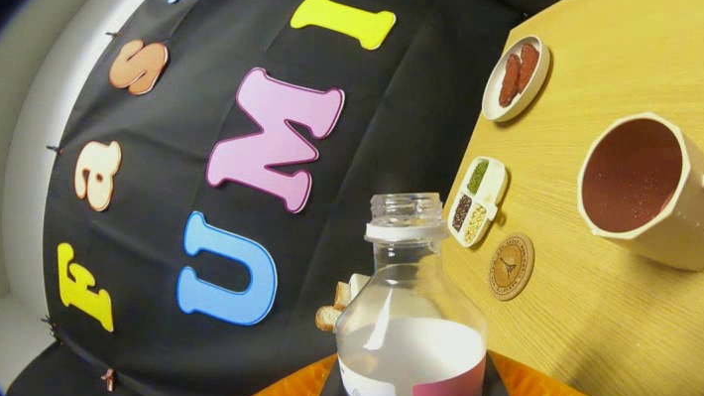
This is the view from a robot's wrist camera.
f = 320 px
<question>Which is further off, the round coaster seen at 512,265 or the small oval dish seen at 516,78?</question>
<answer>It's the small oval dish.</answer>
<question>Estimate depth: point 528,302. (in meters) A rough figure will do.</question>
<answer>About 0.33 meters from the camera.</answer>
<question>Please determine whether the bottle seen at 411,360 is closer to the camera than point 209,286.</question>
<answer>yes</answer>
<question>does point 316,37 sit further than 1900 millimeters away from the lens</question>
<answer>no</answer>
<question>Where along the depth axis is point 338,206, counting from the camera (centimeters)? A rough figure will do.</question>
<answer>Somewhere near 79 centimeters.</answer>
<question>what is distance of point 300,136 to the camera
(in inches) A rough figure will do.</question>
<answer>I'd estimate 31 inches.</answer>
